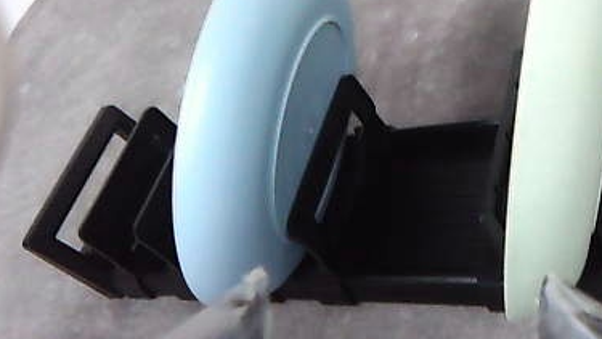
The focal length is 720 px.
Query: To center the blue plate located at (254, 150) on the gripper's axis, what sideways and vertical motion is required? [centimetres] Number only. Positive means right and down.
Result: [-6.3, +3.5]
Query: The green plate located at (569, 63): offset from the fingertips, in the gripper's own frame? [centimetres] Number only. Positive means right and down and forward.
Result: [+4.9, -2.1, +9.5]
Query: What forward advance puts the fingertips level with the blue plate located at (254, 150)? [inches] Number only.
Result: 6.7
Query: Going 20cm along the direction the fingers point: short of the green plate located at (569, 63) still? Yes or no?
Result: No.
